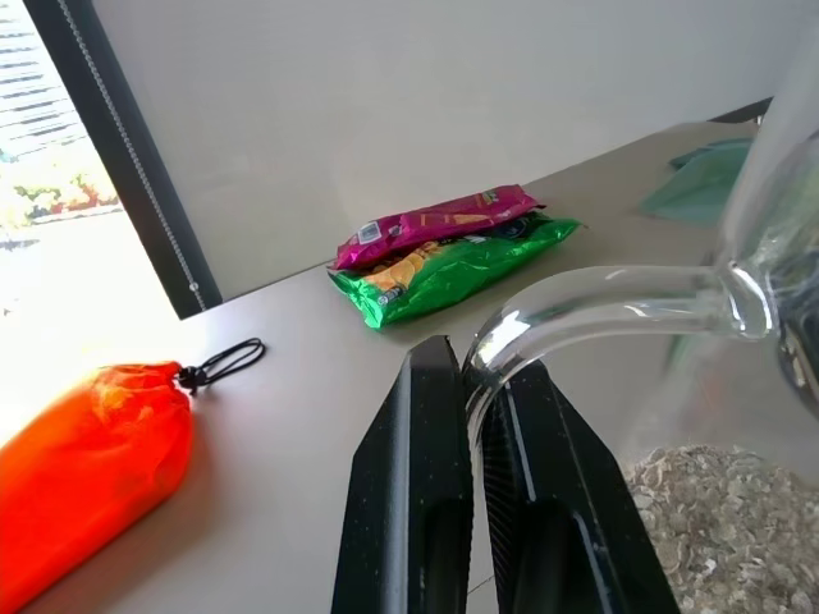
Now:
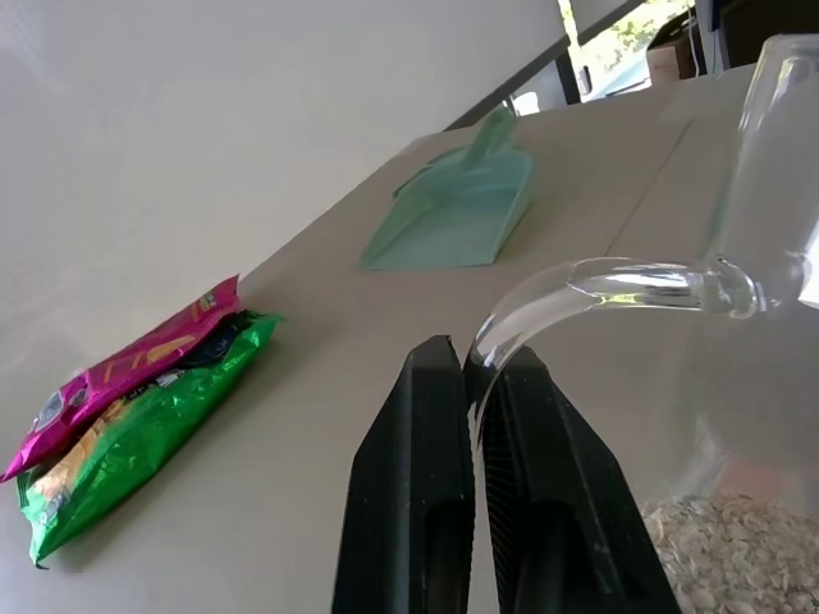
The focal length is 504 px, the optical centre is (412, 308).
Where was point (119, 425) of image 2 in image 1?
[442, 257]
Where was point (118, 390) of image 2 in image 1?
[431, 235]
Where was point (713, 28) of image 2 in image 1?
out of view
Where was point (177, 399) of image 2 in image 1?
[488, 254]
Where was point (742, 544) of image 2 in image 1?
moved
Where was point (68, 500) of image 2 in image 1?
[404, 293]
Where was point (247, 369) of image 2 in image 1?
[535, 254]
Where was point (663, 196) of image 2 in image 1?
out of view
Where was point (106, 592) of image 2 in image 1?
hidden
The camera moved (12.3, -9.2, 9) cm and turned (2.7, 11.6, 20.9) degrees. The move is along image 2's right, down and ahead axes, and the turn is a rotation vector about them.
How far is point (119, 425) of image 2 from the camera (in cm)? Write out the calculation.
Match in image 1: (442, 257)
Lens distortion: small
With the camera's turn undone = (442, 257) rotated by (-2.7, -11.6, -20.9) degrees = (326, 291)
Disparity in x = 326 - 119 = 207 px
Pixels from centre = 326 - 412 = -86 px
Depth = (focal length * move right - pixels from centre * move ahead) / disparity = (504 * 12.3 - (-86) * 9) / 207 = (6199.2 - (-774)) / 207 = 6973.2 / 207 = 33.7 cm
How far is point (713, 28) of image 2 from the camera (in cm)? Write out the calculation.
Match in image 1: out of view, so can't triangulate
Estimated depth: about 91.6 cm
